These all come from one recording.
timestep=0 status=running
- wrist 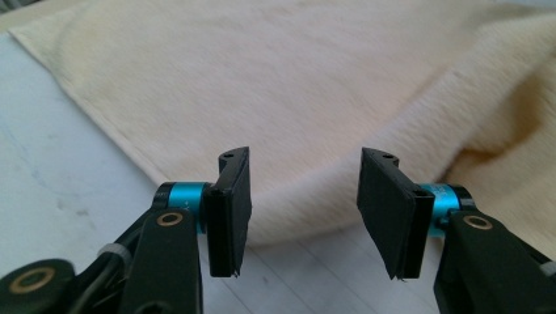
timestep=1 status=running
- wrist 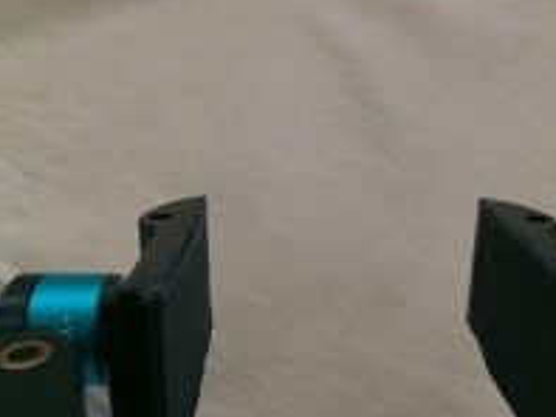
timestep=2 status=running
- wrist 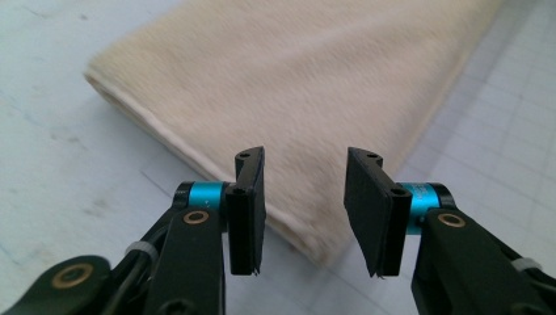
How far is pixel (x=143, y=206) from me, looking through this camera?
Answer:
~153 mm
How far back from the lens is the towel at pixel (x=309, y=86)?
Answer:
~185 mm
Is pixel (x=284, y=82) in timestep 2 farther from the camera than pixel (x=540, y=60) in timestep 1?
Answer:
No
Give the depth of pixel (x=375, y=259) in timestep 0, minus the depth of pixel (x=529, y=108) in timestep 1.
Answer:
-73 mm
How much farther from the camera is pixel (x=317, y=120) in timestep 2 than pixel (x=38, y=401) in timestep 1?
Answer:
111 mm
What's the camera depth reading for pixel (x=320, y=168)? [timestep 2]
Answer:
~156 mm
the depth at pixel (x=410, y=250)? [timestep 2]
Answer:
~132 mm
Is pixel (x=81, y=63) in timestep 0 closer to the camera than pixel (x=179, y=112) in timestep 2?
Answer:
No
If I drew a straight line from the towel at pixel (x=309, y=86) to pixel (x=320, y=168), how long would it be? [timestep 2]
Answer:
~60 mm
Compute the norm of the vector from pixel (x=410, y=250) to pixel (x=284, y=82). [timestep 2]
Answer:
~122 mm
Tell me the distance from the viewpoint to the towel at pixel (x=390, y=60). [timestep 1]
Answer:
~226 mm
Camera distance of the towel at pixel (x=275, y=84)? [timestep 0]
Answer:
~215 mm
